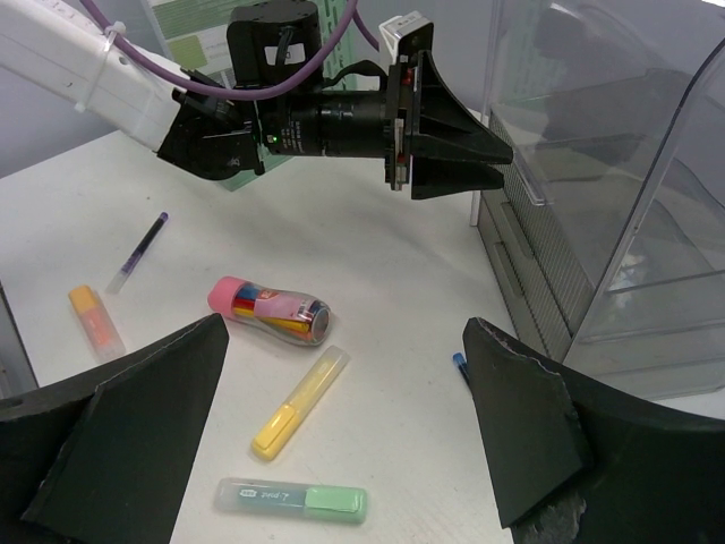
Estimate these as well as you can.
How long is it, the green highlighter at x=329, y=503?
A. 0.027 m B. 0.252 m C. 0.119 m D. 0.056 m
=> C
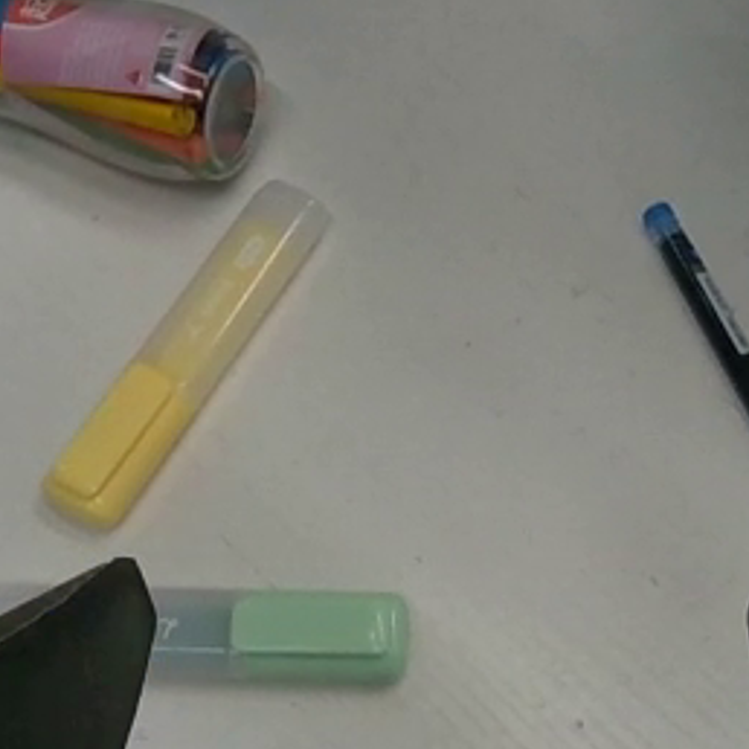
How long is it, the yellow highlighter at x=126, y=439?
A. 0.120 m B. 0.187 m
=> A
